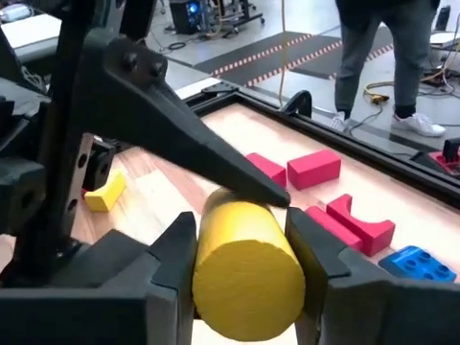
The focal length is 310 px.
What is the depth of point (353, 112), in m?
2.273
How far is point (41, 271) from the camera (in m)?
0.125
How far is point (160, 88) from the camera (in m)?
0.128
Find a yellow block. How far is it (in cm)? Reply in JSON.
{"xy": [247, 287], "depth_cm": 7.4}
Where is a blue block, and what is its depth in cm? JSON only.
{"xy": [411, 264], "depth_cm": 27.1}
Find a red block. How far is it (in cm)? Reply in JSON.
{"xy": [313, 169], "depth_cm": 39.0}
